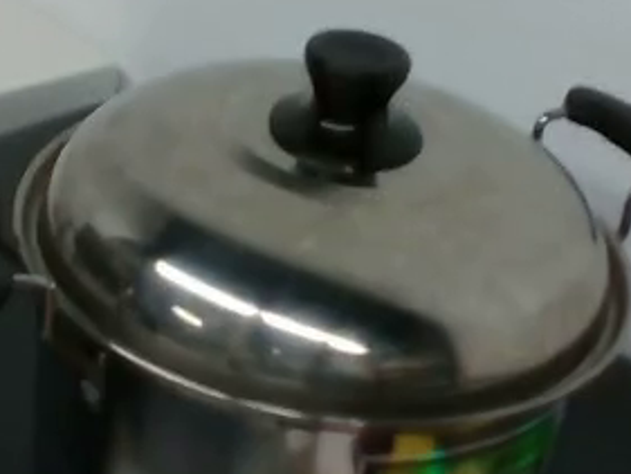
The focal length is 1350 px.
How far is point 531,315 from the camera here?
43.6cm

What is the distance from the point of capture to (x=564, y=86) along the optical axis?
668 millimetres

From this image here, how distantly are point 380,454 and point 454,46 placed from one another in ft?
1.085

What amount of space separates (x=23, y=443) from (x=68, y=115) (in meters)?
0.328

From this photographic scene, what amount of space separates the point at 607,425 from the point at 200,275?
284 millimetres

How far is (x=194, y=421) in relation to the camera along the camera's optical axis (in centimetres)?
42.1

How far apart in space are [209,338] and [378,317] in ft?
0.172

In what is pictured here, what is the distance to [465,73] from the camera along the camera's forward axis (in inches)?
27.57

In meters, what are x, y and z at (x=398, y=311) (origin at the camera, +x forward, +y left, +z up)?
(0.419, -0.026, -0.023)

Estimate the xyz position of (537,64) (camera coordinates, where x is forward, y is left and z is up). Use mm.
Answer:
(673, -109, 85)

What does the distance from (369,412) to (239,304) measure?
5.2 cm

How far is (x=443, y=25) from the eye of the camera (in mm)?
700

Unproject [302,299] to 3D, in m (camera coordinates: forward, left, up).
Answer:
(0.417, 0.004, -0.019)

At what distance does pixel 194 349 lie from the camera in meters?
0.416

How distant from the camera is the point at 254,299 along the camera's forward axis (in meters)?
0.417

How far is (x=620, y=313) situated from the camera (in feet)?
1.556

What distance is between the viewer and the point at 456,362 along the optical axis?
418 millimetres
